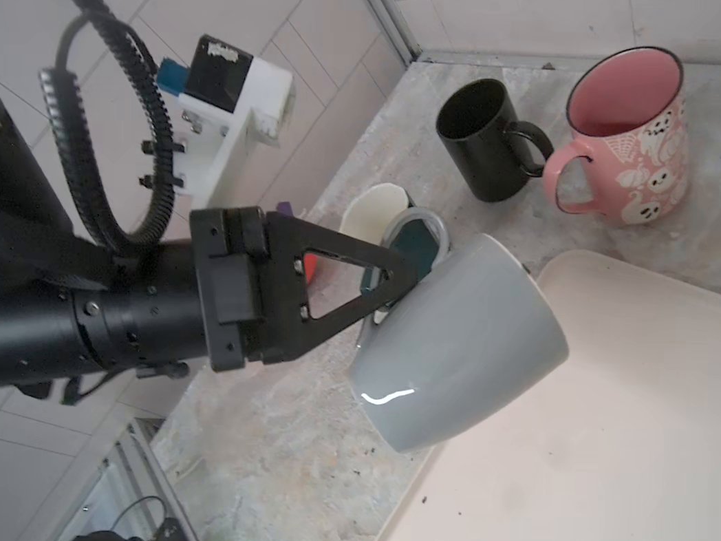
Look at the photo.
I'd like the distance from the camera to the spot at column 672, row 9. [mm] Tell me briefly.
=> The z-distance from the camera to the spot at column 672, row 9 is 450 mm.
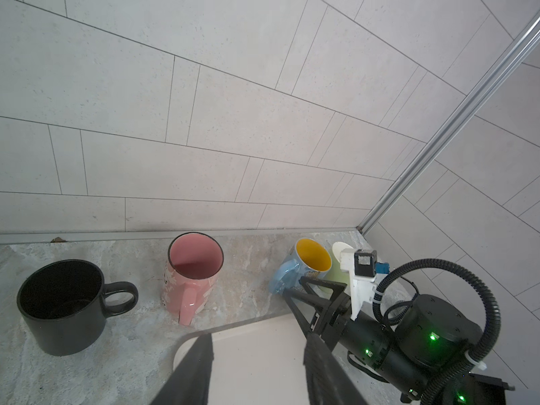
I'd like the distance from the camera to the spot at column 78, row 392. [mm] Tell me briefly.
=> The z-distance from the camera to the spot at column 78, row 392 is 260 mm.
